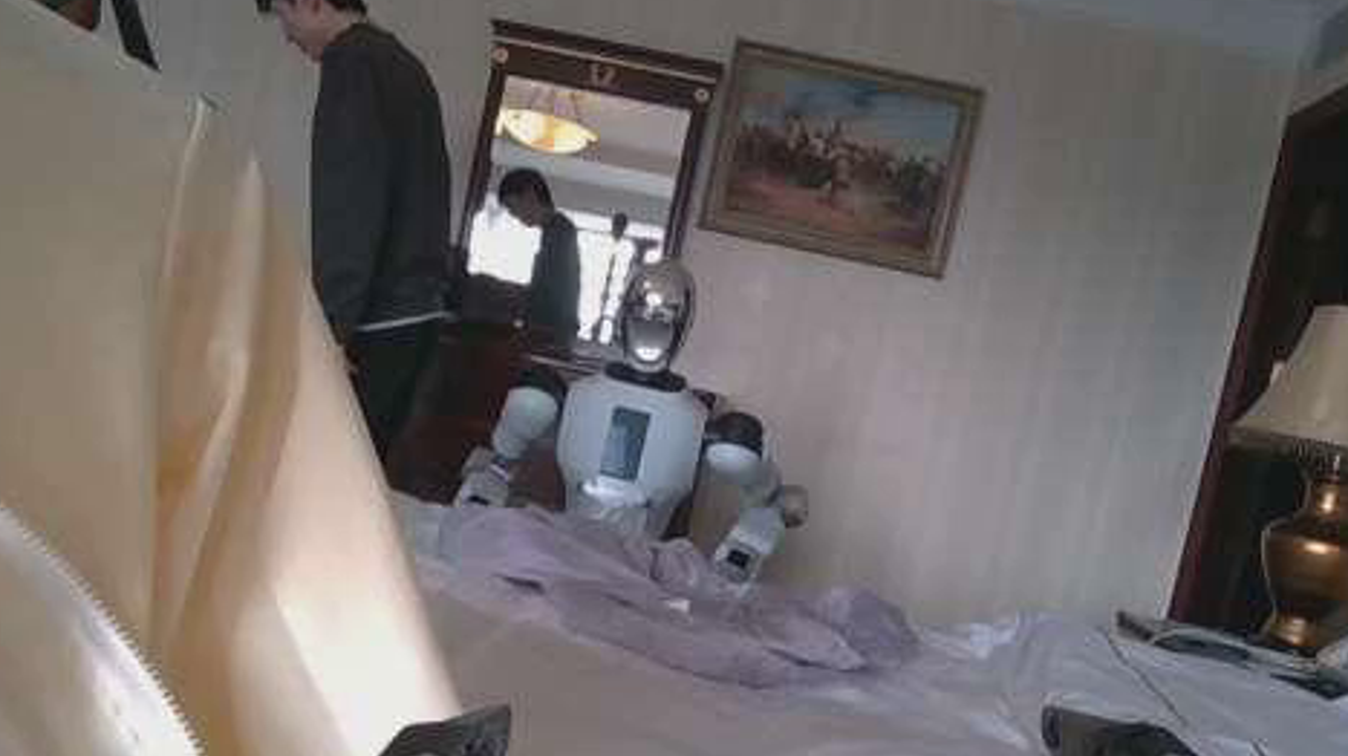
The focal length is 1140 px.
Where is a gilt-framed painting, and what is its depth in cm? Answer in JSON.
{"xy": [838, 157], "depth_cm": 361.9}
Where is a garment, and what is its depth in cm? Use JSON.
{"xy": [555, 261], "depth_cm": 364.9}
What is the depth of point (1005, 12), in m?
3.578
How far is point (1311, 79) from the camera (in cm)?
345.1
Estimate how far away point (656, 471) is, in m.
2.219
